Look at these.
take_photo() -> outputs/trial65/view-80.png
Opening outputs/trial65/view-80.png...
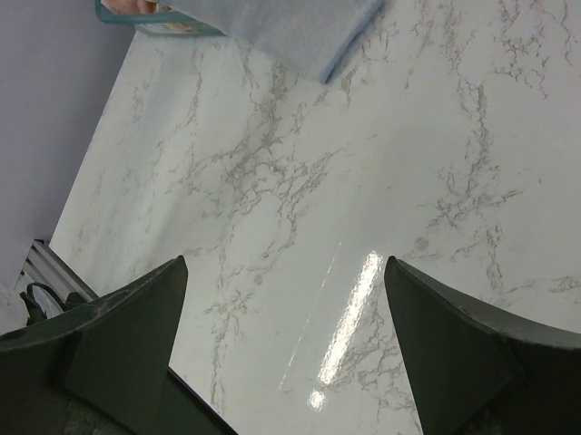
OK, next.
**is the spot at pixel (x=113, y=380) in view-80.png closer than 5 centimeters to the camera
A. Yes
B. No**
B. No

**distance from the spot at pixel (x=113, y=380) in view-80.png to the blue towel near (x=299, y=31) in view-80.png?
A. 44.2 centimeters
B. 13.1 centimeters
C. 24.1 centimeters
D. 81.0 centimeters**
A. 44.2 centimeters

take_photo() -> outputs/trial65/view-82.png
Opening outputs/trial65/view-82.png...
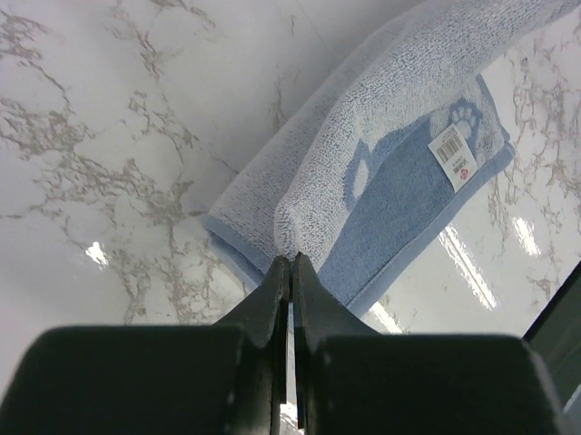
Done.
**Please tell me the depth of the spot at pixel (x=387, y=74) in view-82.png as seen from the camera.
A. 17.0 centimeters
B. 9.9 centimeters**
A. 17.0 centimeters

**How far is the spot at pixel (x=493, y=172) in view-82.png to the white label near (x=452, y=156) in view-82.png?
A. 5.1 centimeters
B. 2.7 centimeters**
A. 5.1 centimeters

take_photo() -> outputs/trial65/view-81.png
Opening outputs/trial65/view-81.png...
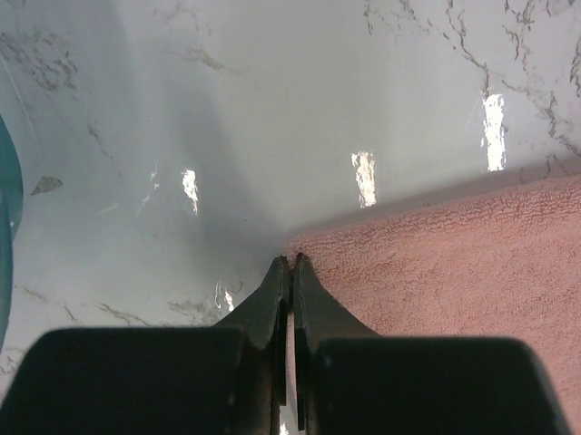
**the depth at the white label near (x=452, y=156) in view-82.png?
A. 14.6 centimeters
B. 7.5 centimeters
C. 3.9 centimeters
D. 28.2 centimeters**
D. 28.2 centimeters

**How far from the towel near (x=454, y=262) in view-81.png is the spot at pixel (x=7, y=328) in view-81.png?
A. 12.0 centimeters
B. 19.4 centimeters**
B. 19.4 centimeters

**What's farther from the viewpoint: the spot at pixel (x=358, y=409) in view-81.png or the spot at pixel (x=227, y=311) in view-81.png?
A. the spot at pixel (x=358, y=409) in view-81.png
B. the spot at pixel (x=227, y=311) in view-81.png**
B. the spot at pixel (x=227, y=311) in view-81.png

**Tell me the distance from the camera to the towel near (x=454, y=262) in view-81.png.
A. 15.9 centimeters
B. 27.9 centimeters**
A. 15.9 centimeters

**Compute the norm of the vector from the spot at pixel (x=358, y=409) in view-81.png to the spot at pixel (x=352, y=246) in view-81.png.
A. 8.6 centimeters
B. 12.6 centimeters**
B. 12.6 centimeters

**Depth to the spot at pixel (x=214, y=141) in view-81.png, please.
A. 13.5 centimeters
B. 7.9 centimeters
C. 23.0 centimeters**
A. 13.5 centimeters

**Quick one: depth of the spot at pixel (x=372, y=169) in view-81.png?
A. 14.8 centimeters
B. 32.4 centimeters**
A. 14.8 centimeters

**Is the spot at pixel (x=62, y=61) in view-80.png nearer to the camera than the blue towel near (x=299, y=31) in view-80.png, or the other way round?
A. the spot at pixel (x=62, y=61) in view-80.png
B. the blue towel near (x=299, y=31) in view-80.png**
B. the blue towel near (x=299, y=31) in view-80.png

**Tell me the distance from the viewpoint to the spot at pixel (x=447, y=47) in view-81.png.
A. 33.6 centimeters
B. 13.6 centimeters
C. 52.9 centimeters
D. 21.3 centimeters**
B. 13.6 centimeters

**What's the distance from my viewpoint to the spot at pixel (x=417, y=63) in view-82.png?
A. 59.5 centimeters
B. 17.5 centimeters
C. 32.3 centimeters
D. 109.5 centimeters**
B. 17.5 centimeters

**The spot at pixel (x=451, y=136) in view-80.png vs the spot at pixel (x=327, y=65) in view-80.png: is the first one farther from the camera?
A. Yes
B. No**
B. No

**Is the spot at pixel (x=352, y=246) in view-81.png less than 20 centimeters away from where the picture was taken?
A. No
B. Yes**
B. Yes

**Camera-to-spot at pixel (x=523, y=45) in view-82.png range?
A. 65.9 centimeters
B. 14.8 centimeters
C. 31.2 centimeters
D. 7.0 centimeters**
C. 31.2 centimeters

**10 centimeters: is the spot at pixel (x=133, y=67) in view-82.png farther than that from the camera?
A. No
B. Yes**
B. Yes

